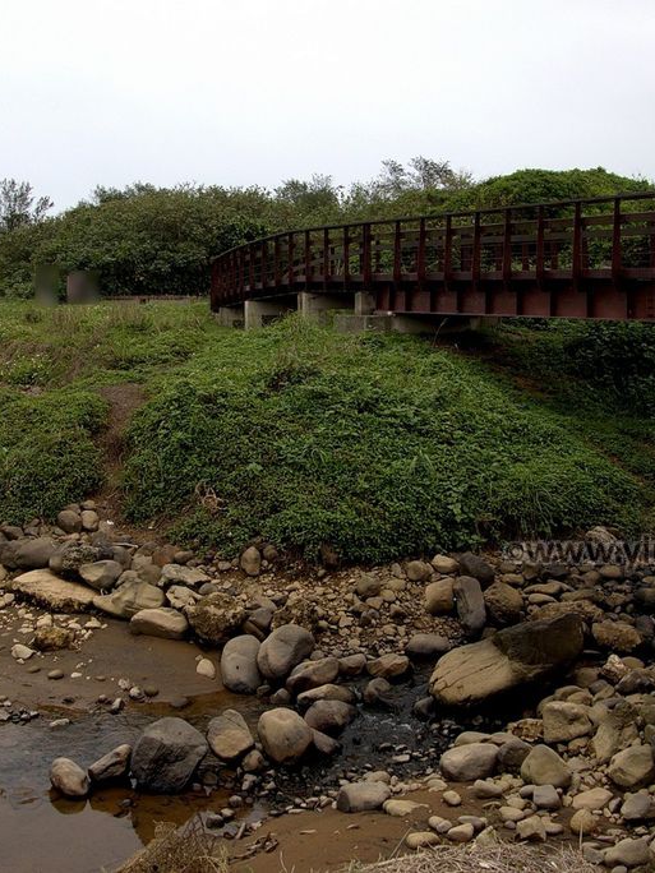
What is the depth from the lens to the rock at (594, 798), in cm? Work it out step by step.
Edges: (571, 799), (612, 798)
True size across the view ≈ 32.8 cm
Apparent size = √((612 − 571)² + (799 − 798)²) = 41 px
Focal length ≈ 990 px
Depth = focal length × true size ÷ apparent size = 990 × 32.8 ÷ 41 = 792.0 cm
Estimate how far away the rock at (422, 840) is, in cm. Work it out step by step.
Edges: (403, 842), (441, 840)
True size across the view ≈ 28.0 cm
Apparent size = √((441 − 403)² + (842 − 840)²) = 38 px
Depth = focal length × true size ÷ apparent size = 990 × 28.0 ÷ 38 = 729.5 cm
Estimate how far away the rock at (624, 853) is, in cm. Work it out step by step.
Edges: (604, 857), (650, 851)
True size across the view ≈ 32.1 cm
Apparent size = √((650 − 604)² + (857 − 851)²) = 46 px
Depth = focal length × true size ÷ apparent size = 990 × 32.1 ÷ 46 = 690.8 cm
